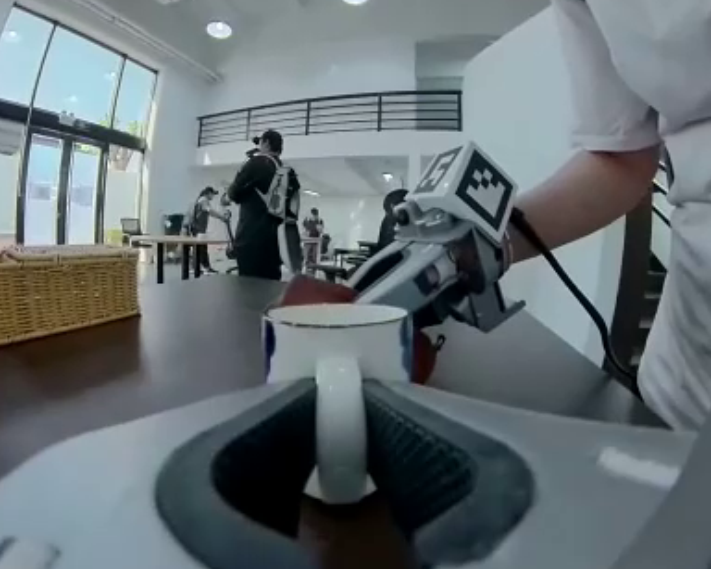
[INFO] the spot at [410, 410] depth (m): 0.09
[INFO] point-to-point distance the spot at [152, 364]–the spot at [232, 301] (m): 0.28
[INFO] nearer to lens (the spot at [232, 301] / the spot at [449, 10]): spot at [232, 301]
[INFO] the spot at [137, 41] camera depth (m): 3.19
[INFO] the spot at [306, 43] camera range (m): 4.32
[INFO] range the spot at [371, 128] to the spot at [449, 10] (m): 2.64
[INFO] the spot at [152, 364] camera range (m): 0.24
